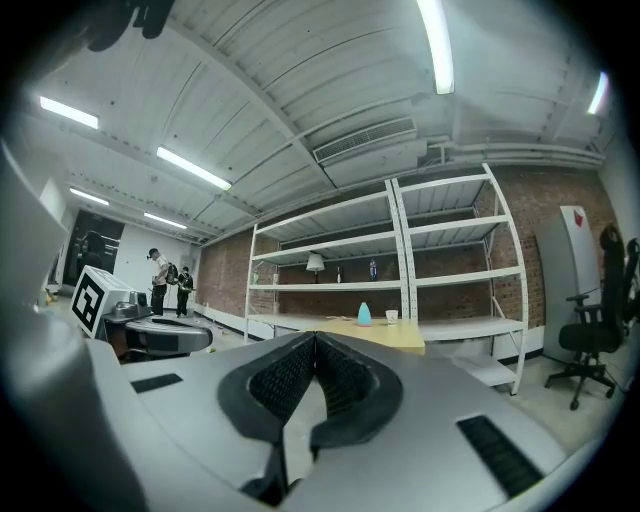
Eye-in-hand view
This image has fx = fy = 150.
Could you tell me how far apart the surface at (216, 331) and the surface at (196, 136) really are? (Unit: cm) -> 355
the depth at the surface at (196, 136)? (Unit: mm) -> 1392
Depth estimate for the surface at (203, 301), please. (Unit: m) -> 4.14
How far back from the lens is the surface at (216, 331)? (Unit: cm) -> 272
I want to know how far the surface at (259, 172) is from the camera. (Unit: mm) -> 2277
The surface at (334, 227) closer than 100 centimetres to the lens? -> Nope.
